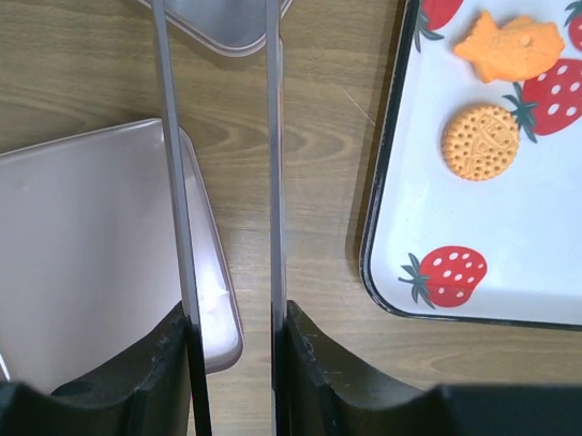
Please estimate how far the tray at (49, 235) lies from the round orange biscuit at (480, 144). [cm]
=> Around 29.3 centimetres.
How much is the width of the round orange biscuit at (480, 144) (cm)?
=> Maybe 5.0 centimetres.
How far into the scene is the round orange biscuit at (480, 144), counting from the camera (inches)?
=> About 10.5 inches.
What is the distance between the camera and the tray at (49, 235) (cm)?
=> About 28.7 centimetres.
